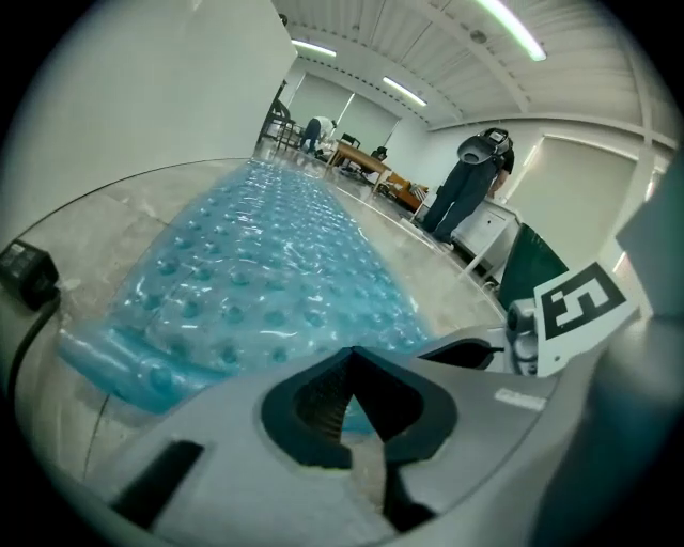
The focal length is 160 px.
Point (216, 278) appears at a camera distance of 14.8 centimeters.
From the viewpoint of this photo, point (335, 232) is 38.8 centimeters away.
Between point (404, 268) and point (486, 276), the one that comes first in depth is point (404, 268).
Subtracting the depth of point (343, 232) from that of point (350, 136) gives 353.7 centimeters.
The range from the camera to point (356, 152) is 205.1 centimeters.
